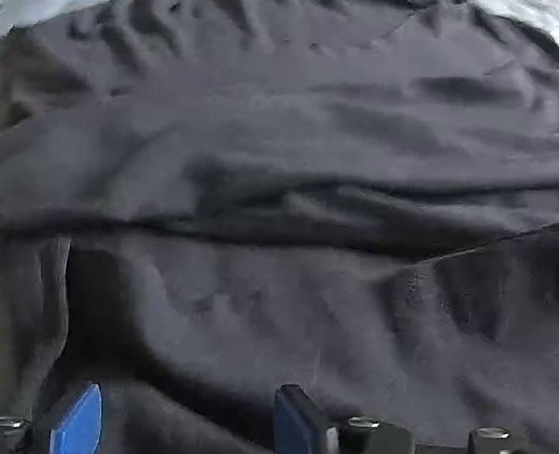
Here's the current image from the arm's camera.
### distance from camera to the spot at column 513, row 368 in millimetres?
221 mm.

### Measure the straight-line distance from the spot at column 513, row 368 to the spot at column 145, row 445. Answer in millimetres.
144 mm.

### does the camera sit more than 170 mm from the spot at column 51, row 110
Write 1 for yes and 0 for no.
1

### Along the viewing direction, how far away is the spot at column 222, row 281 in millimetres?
242 mm.

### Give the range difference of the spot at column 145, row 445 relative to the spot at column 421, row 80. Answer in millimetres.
-219 mm.

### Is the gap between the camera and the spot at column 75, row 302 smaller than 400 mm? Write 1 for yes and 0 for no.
1

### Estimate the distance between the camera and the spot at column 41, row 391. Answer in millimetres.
187 mm.

